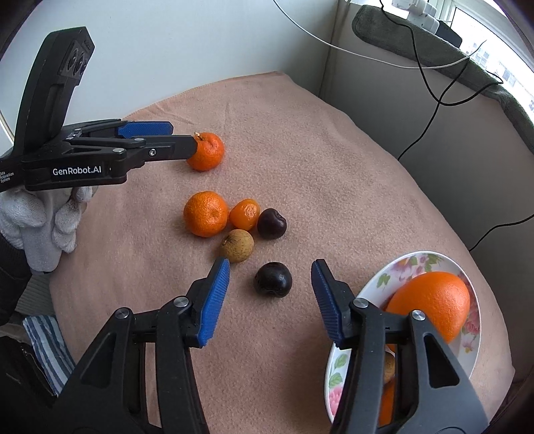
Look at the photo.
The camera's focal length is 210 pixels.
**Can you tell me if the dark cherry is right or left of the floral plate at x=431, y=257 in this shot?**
Left.

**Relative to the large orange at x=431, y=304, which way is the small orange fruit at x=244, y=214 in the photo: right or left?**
Left.

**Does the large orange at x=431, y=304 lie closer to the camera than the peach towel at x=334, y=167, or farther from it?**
Closer.

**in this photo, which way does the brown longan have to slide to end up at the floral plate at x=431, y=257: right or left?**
Right.

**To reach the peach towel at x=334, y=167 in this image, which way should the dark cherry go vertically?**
Up.

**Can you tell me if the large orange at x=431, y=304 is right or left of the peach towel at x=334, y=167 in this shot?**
Right.

